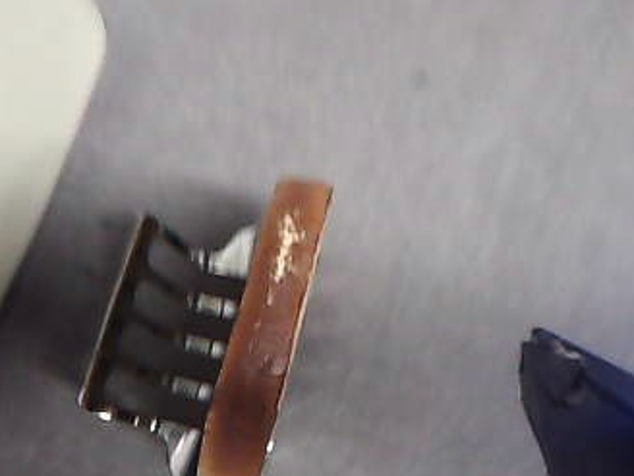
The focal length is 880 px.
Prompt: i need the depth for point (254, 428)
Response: 24.6 centimeters.

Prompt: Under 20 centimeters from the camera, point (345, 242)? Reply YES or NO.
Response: NO.

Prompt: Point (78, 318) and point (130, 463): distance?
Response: 31.6 centimeters.

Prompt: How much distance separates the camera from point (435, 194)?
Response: 40.5 centimeters.

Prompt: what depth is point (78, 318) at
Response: 40.2 centimeters.

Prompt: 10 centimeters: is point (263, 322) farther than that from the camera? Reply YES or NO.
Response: YES.

